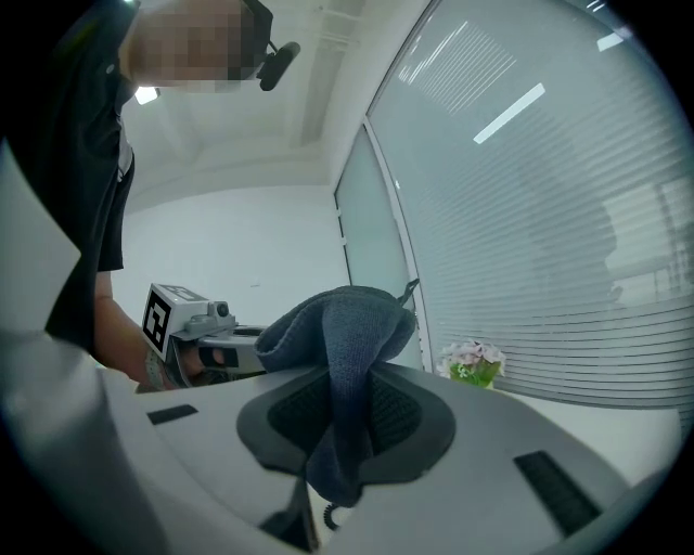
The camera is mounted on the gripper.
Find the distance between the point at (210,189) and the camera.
~4.7 feet
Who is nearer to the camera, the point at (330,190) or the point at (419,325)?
the point at (419,325)
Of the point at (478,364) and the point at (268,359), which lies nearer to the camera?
the point at (268,359)
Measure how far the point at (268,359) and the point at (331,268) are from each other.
~5.2 feet
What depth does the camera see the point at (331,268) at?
~5.4 feet
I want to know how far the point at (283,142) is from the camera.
~6.0 feet
